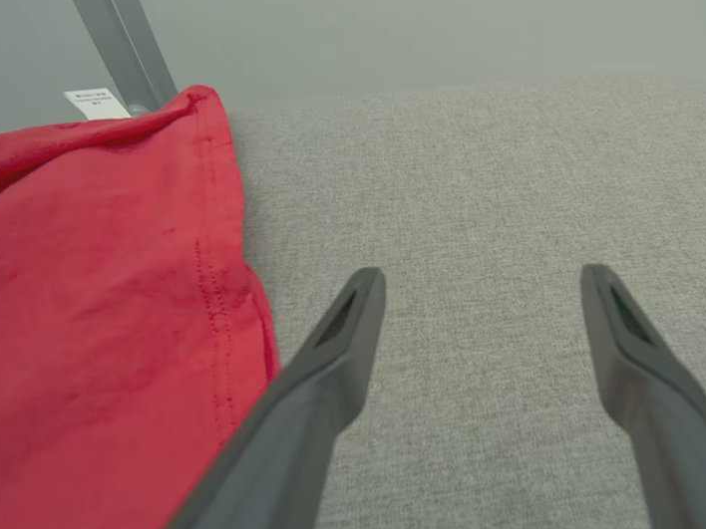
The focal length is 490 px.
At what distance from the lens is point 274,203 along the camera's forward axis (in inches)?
10.53

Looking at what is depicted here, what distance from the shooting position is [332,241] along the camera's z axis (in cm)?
23.8

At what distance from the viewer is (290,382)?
0.083 m

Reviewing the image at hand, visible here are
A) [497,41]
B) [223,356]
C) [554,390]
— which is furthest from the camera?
[497,41]

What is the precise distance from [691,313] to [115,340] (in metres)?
0.220

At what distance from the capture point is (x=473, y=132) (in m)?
0.302

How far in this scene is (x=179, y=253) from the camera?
21.3 cm

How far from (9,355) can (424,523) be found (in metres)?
0.167

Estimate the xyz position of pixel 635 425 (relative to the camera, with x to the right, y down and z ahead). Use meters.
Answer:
(0.044, 0.026, 0.071)

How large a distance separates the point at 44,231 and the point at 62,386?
0.082m

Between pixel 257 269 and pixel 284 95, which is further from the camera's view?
pixel 284 95

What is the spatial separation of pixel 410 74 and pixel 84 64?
1.377 feet

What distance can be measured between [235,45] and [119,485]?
0.614 meters

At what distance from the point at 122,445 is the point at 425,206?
0.512 feet

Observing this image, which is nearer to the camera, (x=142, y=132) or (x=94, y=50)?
(x=142, y=132)

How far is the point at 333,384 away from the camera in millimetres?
85

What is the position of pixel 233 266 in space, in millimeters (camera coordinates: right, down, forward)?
(-46, 1, 210)

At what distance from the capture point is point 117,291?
212mm

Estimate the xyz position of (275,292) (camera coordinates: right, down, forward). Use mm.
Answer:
(-31, 12, 220)

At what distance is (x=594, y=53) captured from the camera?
0.640 m

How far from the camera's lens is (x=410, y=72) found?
2.219ft

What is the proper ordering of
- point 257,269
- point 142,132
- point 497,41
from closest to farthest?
point 257,269 → point 142,132 → point 497,41

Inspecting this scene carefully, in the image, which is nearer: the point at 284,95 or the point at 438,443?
the point at 438,443
